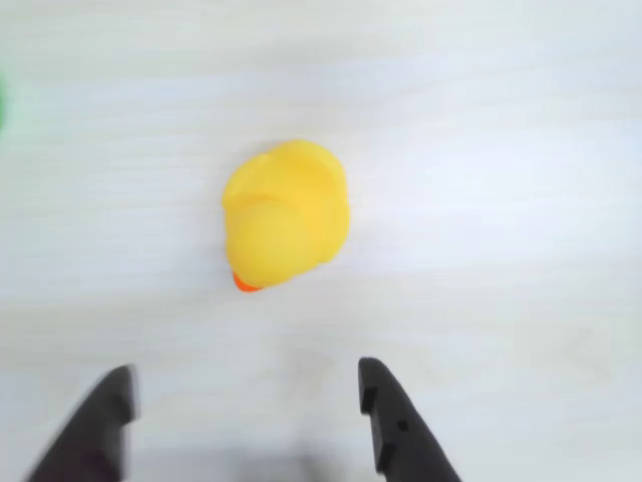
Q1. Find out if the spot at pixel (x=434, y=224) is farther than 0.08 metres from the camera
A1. yes

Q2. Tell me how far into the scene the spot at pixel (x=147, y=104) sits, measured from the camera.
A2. 0.191 metres

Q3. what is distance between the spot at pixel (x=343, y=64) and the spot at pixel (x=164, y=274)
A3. 0.151 metres

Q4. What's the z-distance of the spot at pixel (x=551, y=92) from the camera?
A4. 0.188 metres

